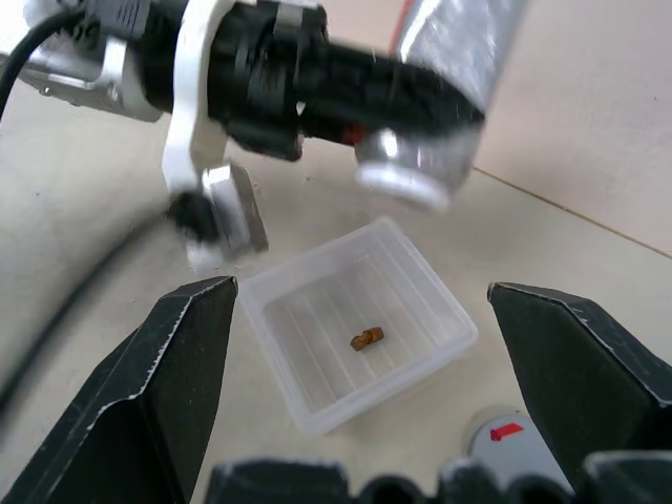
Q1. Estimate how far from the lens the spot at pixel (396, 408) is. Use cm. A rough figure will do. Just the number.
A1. 22

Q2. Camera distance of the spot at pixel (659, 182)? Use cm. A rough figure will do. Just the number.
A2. 30

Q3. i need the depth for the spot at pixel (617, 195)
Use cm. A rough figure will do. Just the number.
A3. 29

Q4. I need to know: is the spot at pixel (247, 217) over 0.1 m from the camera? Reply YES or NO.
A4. YES

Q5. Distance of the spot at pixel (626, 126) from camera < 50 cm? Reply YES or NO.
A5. YES

